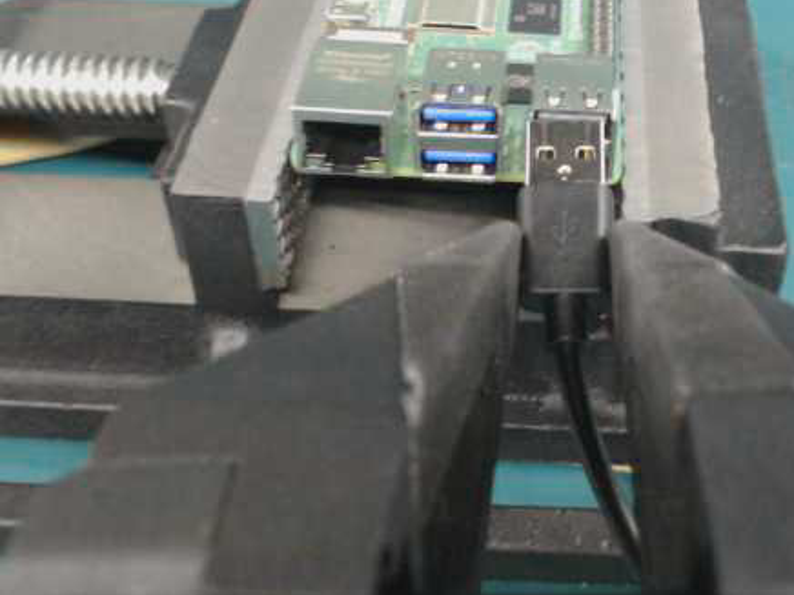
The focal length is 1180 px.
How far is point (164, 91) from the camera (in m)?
0.234
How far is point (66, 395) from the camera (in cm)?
21.7
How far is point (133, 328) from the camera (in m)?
0.212
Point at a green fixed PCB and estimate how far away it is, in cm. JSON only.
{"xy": [470, 31], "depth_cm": 23.1}
